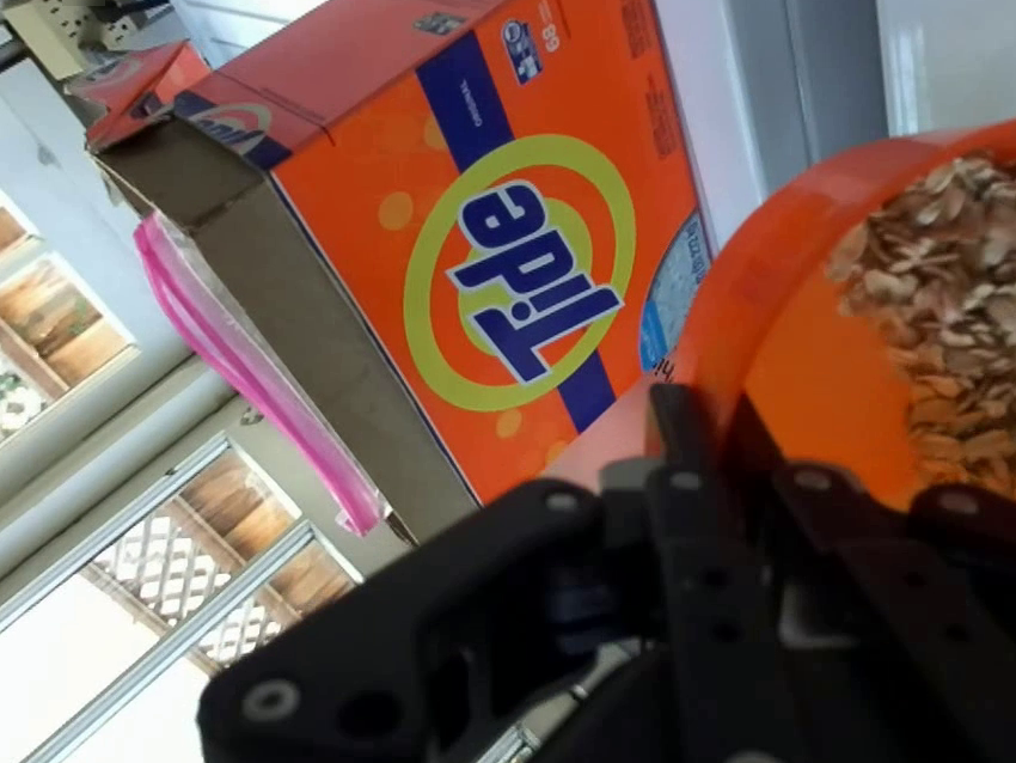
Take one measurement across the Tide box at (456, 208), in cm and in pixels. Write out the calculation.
Physical size: about 21.5 cm
Edge pixels: (274, 350), (660, 49)
Size in pixels = sqrt((660 - 274)^2 + (350 - 49)^2) = 489 px
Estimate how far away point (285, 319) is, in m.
0.334
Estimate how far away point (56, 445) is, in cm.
121.0
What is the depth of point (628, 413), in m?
0.506
